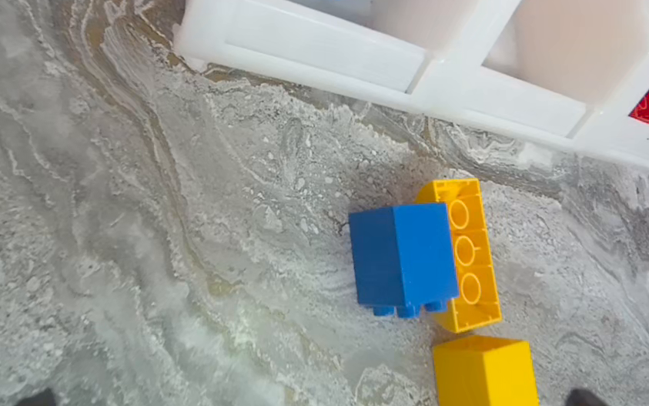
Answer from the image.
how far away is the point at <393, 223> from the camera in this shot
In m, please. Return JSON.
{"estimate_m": 0.220}
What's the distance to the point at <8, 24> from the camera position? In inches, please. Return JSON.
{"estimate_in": 6.7}
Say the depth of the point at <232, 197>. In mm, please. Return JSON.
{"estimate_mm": 213}
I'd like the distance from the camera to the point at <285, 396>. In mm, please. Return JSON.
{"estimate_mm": 218}
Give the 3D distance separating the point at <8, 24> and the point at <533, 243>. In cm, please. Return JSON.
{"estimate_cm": 28.7}
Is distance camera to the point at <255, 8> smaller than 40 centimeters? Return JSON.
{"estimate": true}
